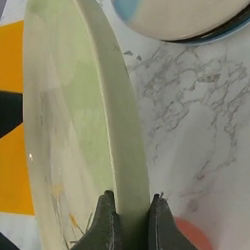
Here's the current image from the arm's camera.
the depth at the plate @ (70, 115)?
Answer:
22.5 centimeters
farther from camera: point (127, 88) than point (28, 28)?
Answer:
no
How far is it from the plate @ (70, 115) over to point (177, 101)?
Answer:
21.2 centimeters
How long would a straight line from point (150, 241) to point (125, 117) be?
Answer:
4.4 centimeters
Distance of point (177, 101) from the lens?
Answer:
41.5 centimeters
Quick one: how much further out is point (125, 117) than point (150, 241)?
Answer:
2.8 centimeters
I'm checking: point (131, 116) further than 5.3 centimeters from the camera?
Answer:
yes
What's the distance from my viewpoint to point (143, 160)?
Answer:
12.3 centimeters
